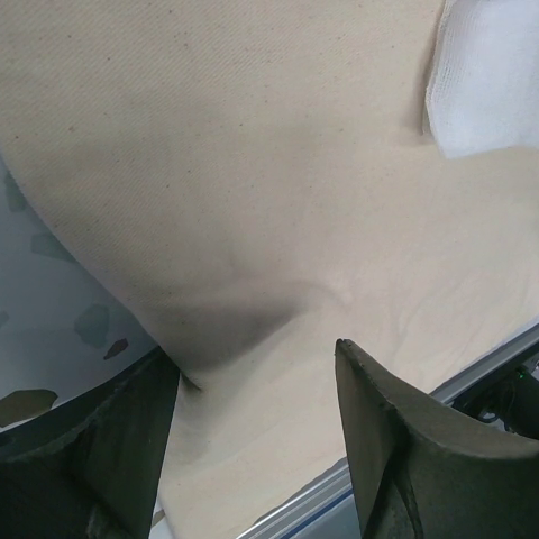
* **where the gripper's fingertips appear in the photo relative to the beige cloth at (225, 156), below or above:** Below.
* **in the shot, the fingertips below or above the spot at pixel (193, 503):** Above.
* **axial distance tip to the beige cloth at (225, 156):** 0.8 in.
